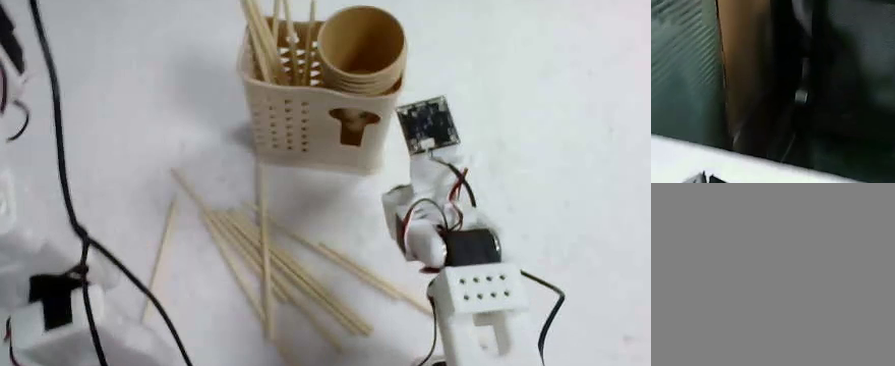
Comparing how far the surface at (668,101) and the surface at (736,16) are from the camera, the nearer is the surface at (668,101).
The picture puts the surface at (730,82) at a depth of 913 mm.
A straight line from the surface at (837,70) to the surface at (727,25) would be 261 mm long.
